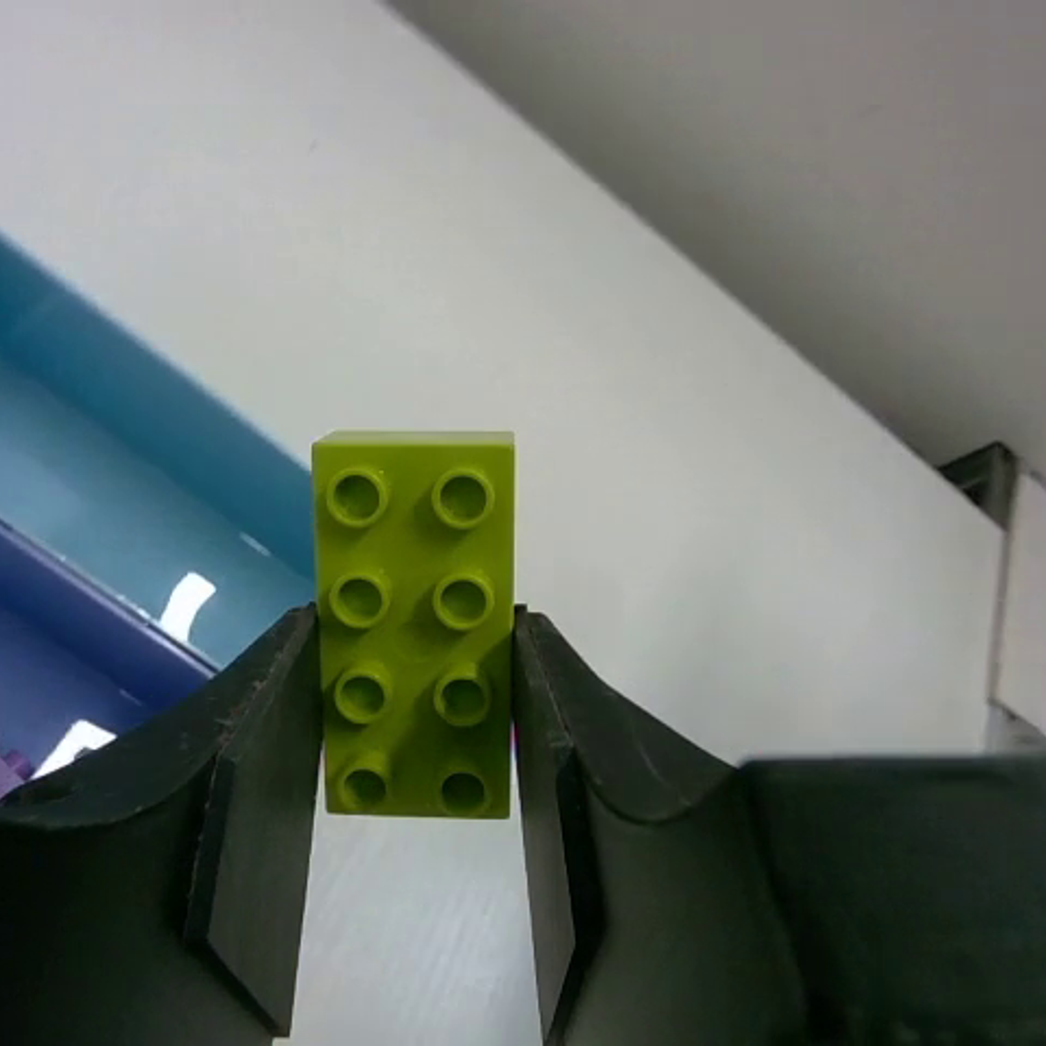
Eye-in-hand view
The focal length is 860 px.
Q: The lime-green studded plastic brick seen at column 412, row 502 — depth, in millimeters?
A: The range from the camera to the lime-green studded plastic brick seen at column 412, row 502 is 129mm.
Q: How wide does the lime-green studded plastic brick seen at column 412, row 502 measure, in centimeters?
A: The breadth of the lime-green studded plastic brick seen at column 412, row 502 is about 3.0cm.
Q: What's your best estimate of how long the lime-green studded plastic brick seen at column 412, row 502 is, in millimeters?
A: Taking its longest dimension, the lime-green studded plastic brick seen at column 412, row 502 measures about 62mm.
